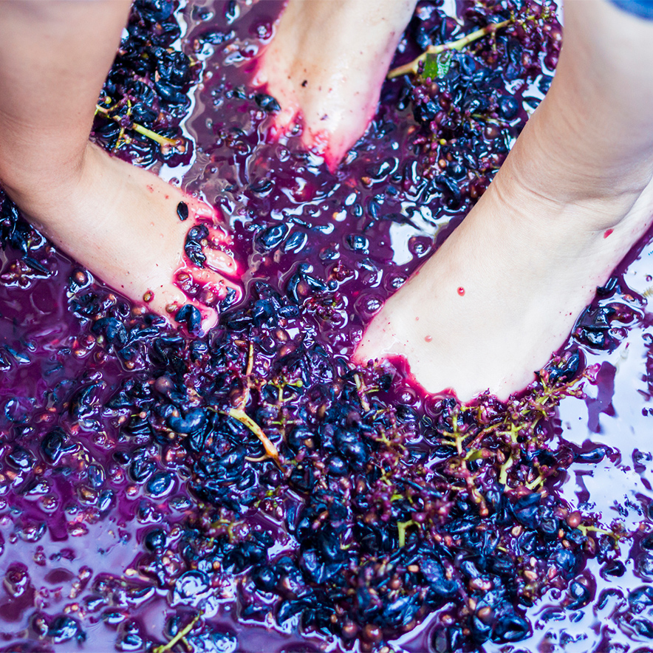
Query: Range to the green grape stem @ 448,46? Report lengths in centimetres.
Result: 72.0 cm.
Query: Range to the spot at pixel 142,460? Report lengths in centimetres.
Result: 59.3 cm.
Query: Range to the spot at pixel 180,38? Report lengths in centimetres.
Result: 73.0 cm.
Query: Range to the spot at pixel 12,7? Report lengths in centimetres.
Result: 50.0 cm.
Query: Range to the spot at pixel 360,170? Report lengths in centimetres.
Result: 69.3 cm.
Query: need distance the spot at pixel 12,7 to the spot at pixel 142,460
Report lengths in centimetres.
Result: Close to 26.1 cm.
